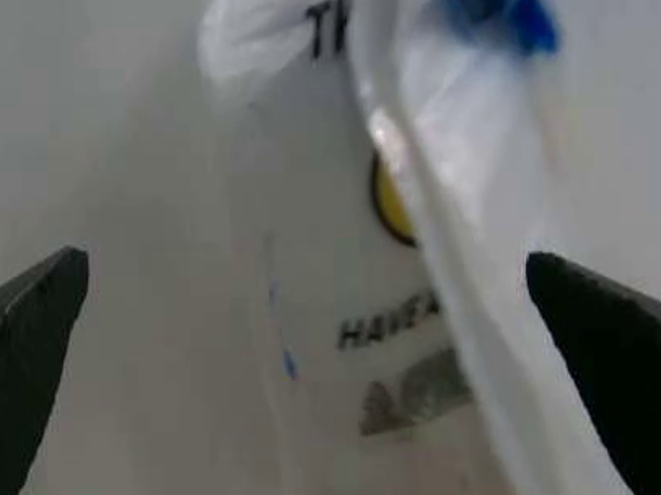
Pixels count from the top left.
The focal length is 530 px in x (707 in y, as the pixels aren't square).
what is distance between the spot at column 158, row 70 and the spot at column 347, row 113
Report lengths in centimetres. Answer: It comes to 18.0 cm.
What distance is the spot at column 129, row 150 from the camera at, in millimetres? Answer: 440 mm, roughly.
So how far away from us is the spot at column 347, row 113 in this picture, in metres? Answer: It's about 0.328 m away.
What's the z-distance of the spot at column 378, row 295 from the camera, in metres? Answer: The camera is 0.351 m from the spot at column 378, row 295.
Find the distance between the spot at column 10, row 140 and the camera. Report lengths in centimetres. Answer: It's 47.8 cm away.
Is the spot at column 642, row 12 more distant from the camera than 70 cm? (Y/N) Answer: N.
